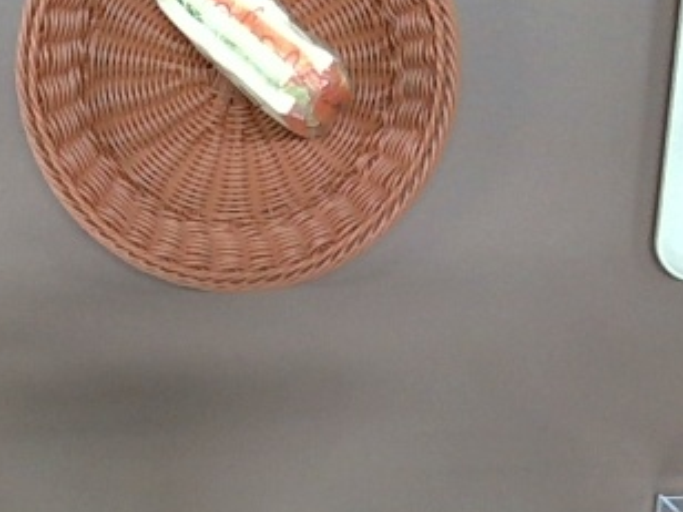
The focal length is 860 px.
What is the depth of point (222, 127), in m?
0.622
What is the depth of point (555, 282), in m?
0.667
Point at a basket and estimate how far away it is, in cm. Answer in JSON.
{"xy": [176, 171], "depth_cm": 63.0}
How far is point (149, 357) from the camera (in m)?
0.684
